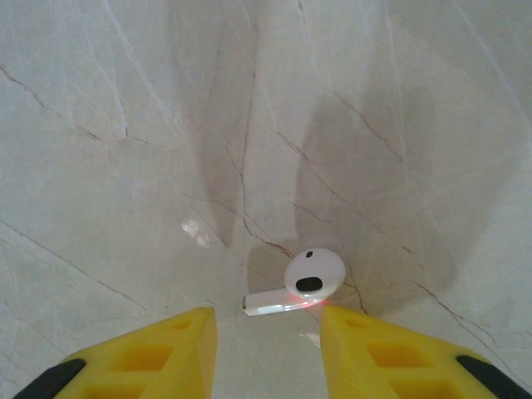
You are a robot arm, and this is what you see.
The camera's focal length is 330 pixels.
> What's the offset between my fingertips and the white earbud located at <314, 273>, per axis of my own frame (m)?
right 0.01 m / up 0.02 m / back 0.00 m
